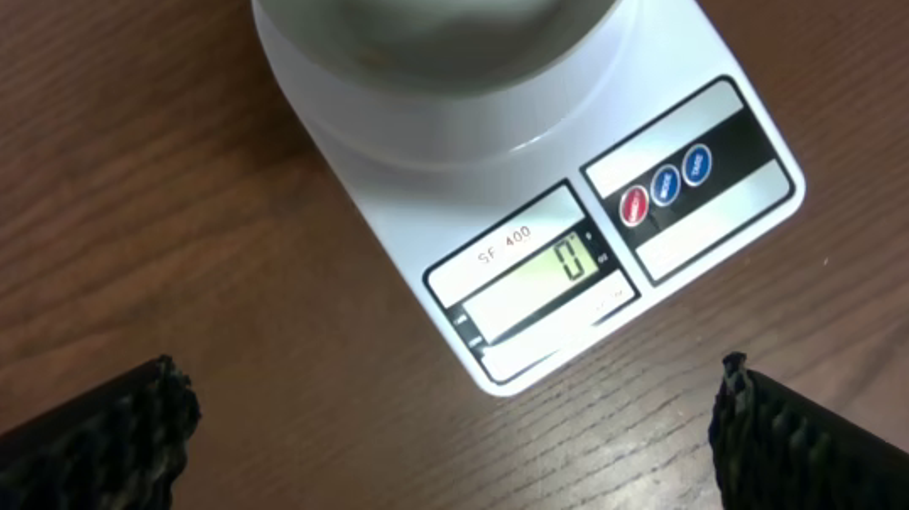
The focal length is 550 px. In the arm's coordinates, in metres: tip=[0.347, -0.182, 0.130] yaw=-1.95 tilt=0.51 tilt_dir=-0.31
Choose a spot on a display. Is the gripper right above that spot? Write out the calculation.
Display: at (560, 267)
Where the gripper would land: (466, 311)
Gap right in the image ≈ 0.036 m
Gap up in the image ≈ 0.017 m
Image right, in the arm's axes = (cos(yaw), sin(yaw)) = (cos(-1.95), sin(-1.95)) = (-0.370, -0.929)
Image up, in the arm's axes = (-sin(yaw), cos(yaw)) = (0.929, -0.370)
Move = gap right × image right + gap up × image up = 0.036 × (-0.370, -0.929) + 0.017 × (0.929, -0.370) = (0.002, -0.040) m
New position = tip + move = (0.347, -0.182) + (0.002, -0.040) = (0.349, -0.222) m
Length of the move = √(0.002² + (-0.040)²) = 0.040 m
Lined up (within 0.02 m)? 0.040 ≥ 0.02, so no
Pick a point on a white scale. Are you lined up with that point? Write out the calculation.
White scale: at (551, 205)
Where the gripper would land: (466, 311)
Gap right in the image ≈ 0.032 m
Gap up in the image ≈ 0.041 m
Image right, in the arm's axes = (cos(yaw), sin(yaw)) = (cos(-1.95), sin(-1.95)) = (-0.370, -0.929)
Image up, in the arm's axes = (-sin(yaw), cos(yaw)) = (0.929, -0.370)
Move = gap right × image right + gap up × image up = 0.032 × (-0.370, -0.929) + 0.041 × (0.929, -0.370) = (0.026, -0.045) m
New position = tip + move = (0.347, -0.182) + (0.026, -0.045) = (0.373, -0.227) m
Length of the move = √(0.026² + (-0.045)²) = 0.052 m
Lined up (within 0.02 m)? 0.052 ≥ 0.02, so no
